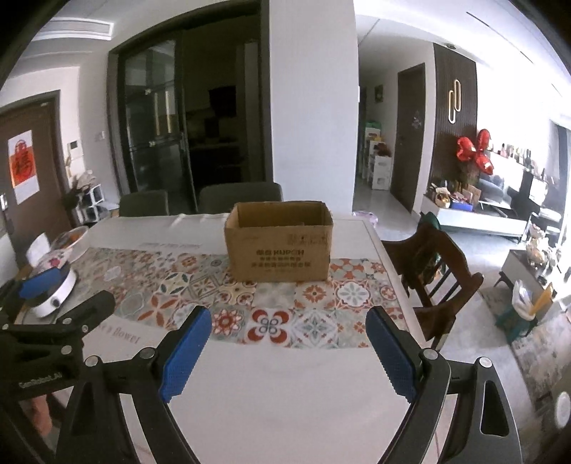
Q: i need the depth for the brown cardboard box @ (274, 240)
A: 18.1in.
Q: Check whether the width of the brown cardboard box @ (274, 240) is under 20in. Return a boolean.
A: True
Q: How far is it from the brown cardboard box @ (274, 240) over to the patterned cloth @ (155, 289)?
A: 13.7in.
